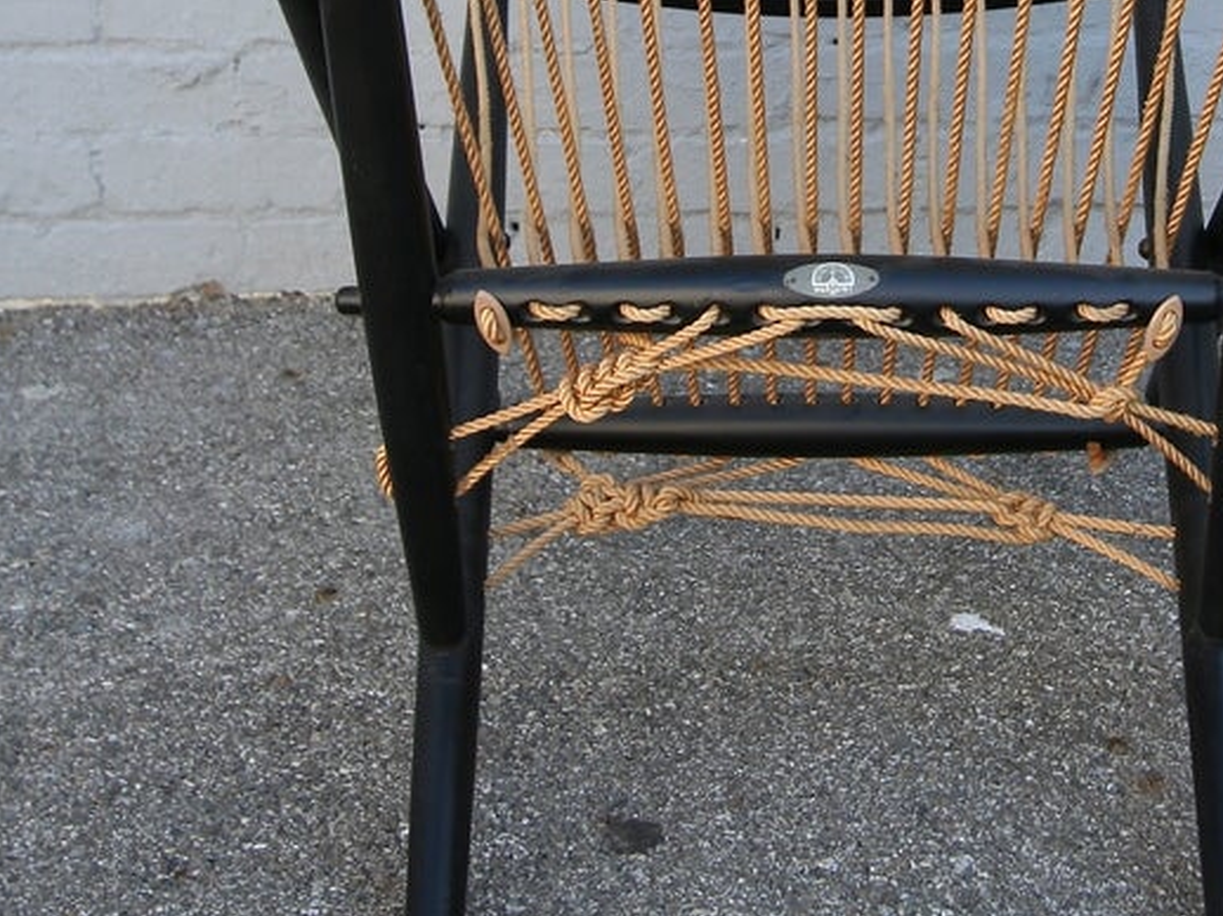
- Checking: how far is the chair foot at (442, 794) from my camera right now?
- 1.902 m
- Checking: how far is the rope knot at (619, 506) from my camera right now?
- 1.881 m
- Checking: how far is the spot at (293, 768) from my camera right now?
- 2.047 m
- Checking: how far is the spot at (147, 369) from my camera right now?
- 2.595 m
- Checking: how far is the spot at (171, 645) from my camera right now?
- 2.180 m
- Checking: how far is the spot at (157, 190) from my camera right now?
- 2.679 m
